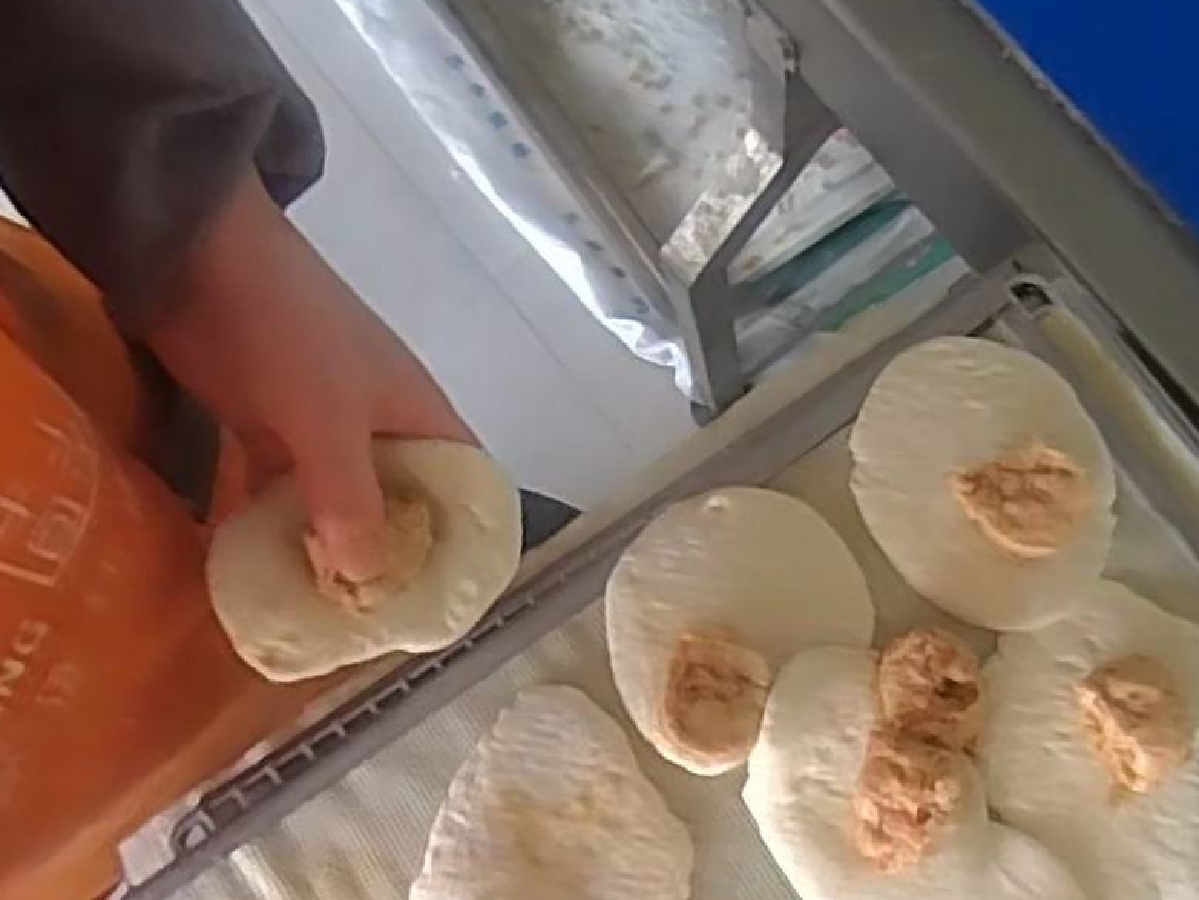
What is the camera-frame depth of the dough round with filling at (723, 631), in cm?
42.4
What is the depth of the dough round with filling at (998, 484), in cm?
43.3
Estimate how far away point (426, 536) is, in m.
0.403
